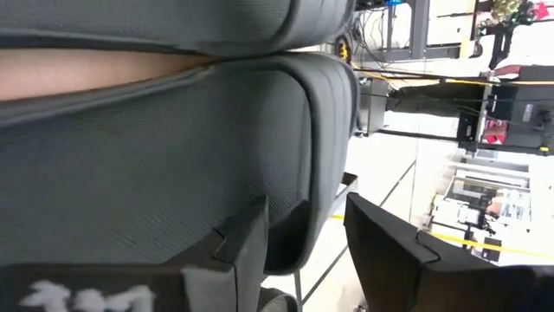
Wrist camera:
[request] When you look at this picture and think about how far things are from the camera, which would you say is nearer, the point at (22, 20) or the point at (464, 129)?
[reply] point at (22, 20)
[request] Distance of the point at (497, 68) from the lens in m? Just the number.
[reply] 2.06
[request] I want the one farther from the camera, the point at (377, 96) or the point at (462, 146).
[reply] point at (377, 96)
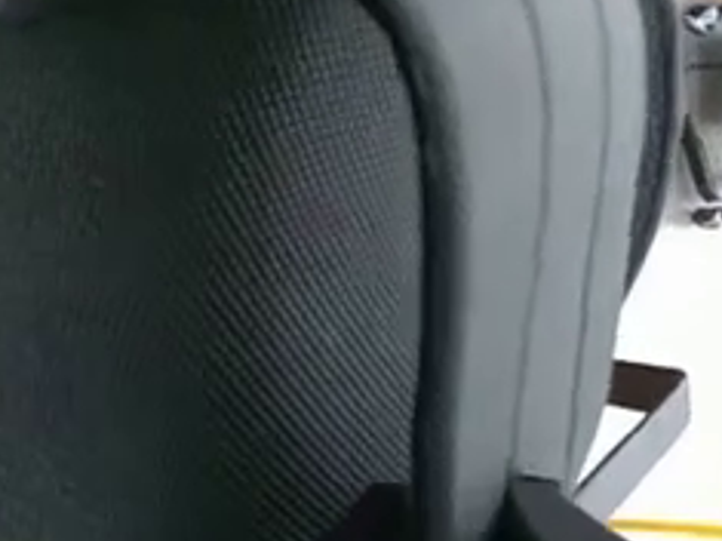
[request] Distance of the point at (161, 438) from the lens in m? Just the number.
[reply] 0.11
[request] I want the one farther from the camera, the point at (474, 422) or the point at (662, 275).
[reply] point at (662, 275)
